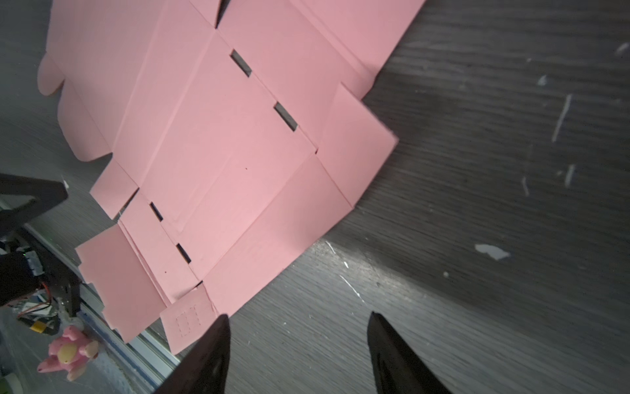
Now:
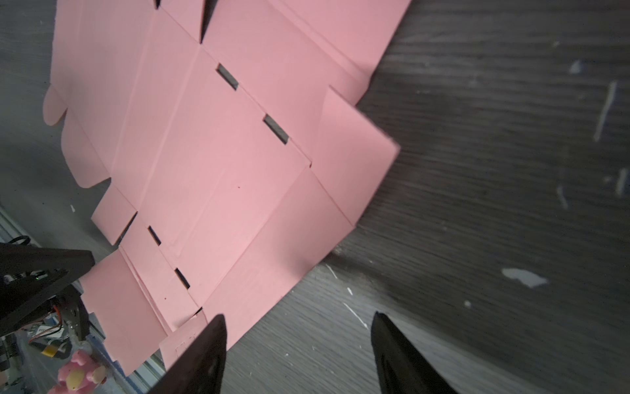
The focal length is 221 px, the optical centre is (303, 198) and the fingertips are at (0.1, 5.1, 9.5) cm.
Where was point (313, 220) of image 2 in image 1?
[317, 201]
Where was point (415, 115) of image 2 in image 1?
[412, 111]
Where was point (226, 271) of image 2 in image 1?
[230, 246]
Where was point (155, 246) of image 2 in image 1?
[156, 221]
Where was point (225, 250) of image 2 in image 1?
[231, 226]
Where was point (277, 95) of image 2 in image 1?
[289, 85]
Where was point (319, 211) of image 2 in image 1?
[321, 193]
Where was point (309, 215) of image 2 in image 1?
[313, 196]
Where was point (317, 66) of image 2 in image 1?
[329, 63]
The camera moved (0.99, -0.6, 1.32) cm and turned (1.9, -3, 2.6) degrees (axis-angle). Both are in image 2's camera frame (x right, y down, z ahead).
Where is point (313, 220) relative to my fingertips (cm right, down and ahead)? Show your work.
Match in image 1: (317, 201)
Lens distortion: small
Corrected for the turn = (317, 201) rotated by (-1.9, 3, -2.6) degrees = (329, 207)
Shift in x = 329 - 313 = 16 px
Pixels from centre = 329 - 303 = 26 px
Depth = (focal length * move right - pixels from centre * move ahead) / shift = (221 * 0.99 - 26 * 1.32) / 16 = (218.79 - 34.32) / 16 = 184.47 / 16 = 11.5 cm
Right of the camera = (x - centre x) * depth / focal length = (313 - 303) * 11.5 / 221 = 0.5 cm
Down from the camera = (y - centre y) * depth / focal length = (220 - 198) * 11.5 / 221 = 1.1 cm
Offset = (right, down, depth) - fingertips = (0.5, 1.1, 11.5) - (0.1, 5.1, 9.5) = (0.4, -4.0, 2.0) cm
Would closing now pinch that exact spot? no
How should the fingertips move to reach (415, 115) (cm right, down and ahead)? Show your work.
Match in image 1: (412, 111)
Lens distortion: small
Corrected for the turn = (412, 111) rotated by (-1.9, 3, -2.6) degrees = (421, 112)
Shift in x = 421 - 415 = 6 px, too small to triangulate
Depth: about 9.2 cm
Right of the camera: about 4.7 cm
Down from the camera: about -3.3 cm
Offset = (right, down, depth) - fingertips = (4.7, -3.3, 9.2) - (0.1, 5.1, 9.5) = (4.6, -8.4, -0.3) cm
Would closing now pinch that exact spot? no
